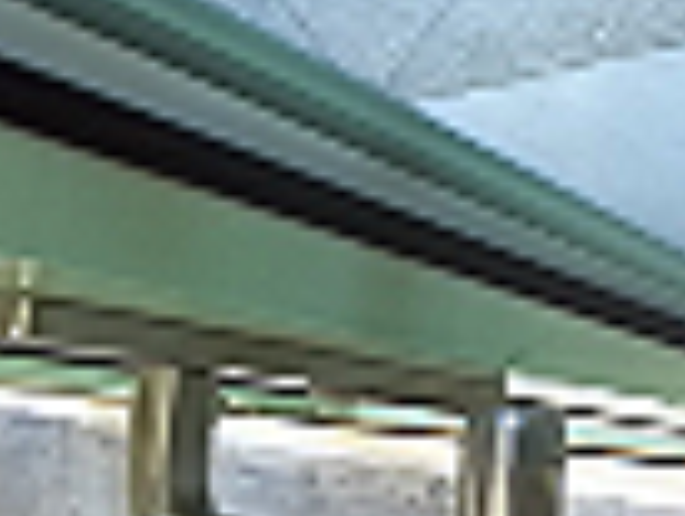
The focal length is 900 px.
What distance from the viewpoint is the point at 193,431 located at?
0.838 ft

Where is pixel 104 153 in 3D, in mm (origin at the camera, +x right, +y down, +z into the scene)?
(-43, -19, 169)

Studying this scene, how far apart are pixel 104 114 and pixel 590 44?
140.6 cm

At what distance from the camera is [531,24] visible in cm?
156.0

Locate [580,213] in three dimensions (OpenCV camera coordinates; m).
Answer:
(0.073, -0.014, 0.272)

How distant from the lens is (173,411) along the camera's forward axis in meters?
0.25

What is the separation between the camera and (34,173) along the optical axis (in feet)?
0.53

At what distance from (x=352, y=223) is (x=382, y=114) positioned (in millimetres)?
29

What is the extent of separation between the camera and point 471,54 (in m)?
1.64

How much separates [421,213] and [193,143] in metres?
0.06

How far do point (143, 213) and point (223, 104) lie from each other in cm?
2.8

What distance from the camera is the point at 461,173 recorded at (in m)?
0.23

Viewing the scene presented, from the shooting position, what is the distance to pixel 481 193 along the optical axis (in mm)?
237

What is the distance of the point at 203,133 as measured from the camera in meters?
0.18

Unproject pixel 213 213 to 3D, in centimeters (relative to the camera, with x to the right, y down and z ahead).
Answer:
(-2.6, -0.9, 18.7)

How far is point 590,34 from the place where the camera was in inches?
57.64
